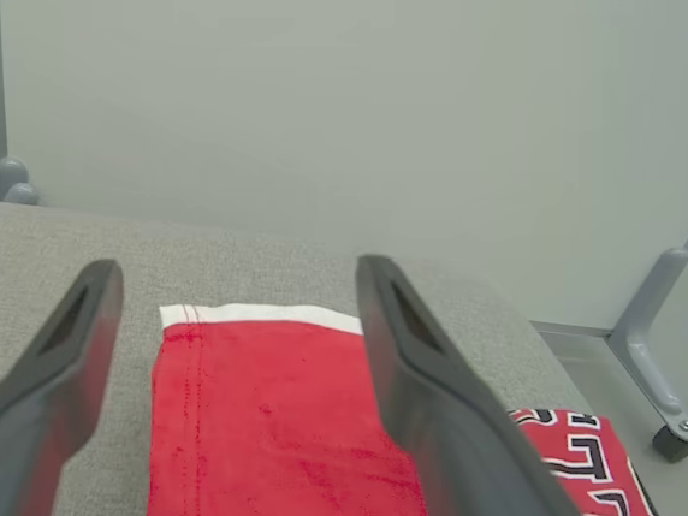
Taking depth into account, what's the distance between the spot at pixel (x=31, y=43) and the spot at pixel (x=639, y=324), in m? ~0.965 metres.
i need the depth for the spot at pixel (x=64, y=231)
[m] ~0.407 metres.
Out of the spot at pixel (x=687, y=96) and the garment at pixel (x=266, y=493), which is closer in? The garment at pixel (x=266, y=493).
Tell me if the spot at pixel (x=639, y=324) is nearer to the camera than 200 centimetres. Yes.
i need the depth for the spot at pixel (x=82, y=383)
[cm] ~8.1 centimetres.
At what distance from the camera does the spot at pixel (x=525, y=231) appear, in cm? ~90.1 centimetres.
